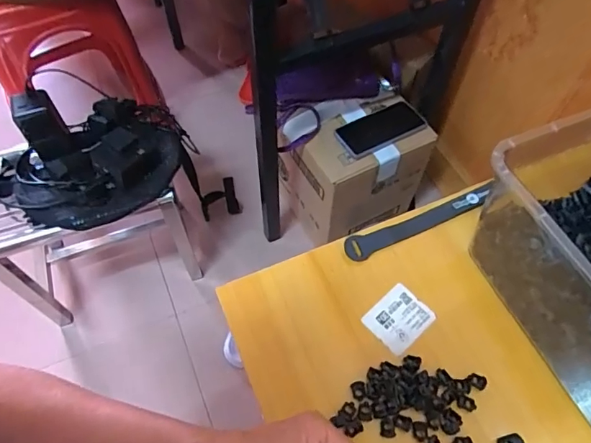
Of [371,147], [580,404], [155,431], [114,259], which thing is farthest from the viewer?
[114,259]

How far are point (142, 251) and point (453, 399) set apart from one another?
807mm

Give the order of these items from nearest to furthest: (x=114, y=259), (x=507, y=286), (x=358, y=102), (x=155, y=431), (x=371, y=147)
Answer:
(x=155, y=431), (x=507, y=286), (x=371, y=147), (x=358, y=102), (x=114, y=259)

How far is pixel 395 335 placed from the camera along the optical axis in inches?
17.13

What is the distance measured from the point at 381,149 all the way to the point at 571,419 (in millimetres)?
544

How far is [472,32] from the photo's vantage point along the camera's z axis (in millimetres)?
818

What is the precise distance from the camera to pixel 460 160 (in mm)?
1018

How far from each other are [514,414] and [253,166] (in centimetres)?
91.2

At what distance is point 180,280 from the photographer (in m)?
1.01

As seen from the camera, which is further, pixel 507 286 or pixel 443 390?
pixel 507 286

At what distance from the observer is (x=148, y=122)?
0.82 m

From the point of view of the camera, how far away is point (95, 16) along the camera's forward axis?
85.1 centimetres

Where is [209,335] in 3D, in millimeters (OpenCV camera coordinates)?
(-180, 237, 939)

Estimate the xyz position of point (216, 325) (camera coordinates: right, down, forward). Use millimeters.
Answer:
(-167, 219, 951)

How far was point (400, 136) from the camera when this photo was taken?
846mm

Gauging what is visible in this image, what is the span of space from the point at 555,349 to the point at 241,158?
3.068 ft

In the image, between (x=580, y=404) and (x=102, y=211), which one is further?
(x=102, y=211)

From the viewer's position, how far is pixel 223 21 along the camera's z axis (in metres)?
1.29

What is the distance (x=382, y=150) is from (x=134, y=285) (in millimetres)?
610

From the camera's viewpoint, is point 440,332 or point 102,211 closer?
point 440,332

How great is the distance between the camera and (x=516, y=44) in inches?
32.31

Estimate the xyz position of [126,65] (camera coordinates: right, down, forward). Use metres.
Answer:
(-0.366, -0.337, 0.977)

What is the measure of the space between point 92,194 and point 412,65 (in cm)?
67.2
